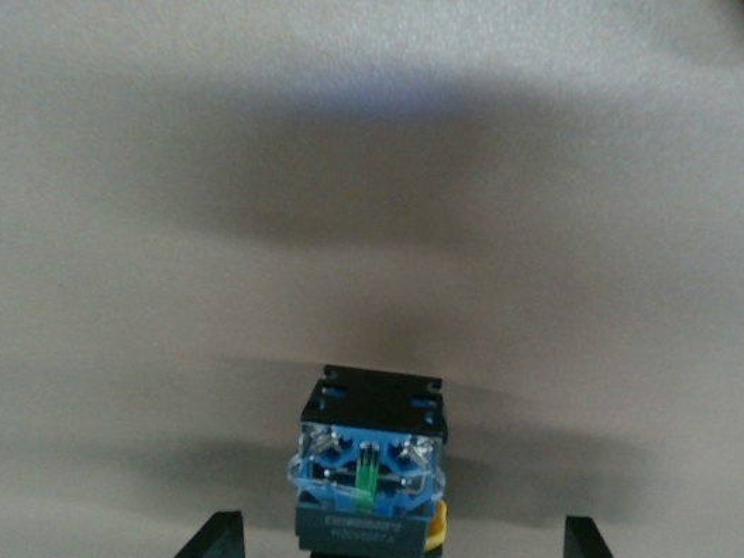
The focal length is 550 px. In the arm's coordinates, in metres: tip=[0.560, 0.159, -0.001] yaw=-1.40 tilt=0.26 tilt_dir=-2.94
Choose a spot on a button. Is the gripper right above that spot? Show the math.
Button: at (368, 512)
Spot straight below the gripper: (408, 527)
Offset right in the picture ≈ -0.009 m
Offset up in the picture ≈ 0.026 m
Picture right, in the arm's axes = (cos(yaw), sin(yaw)) = (cos(-1.40), sin(-1.40)) = (0.170, -0.985)
Picture up, in the arm's axes = (-sin(yaw), cos(yaw)) = (0.985, 0.170)
Move = offset right × picture right + offset up × picture up = -0.009 × (0.170, -0.985) + 0.026 × (0.985, 0.170) = (0.024, 0.013) m
Goal = tip + move = (0.560, 0.159) + (0.024, 0.013) = (0.584, 0.172) m
Distance to move = √(0.024² + 0.013²) = 0.027 m
Lined up (within 0.02 m)? 0.027 ≥ 0.02, so no
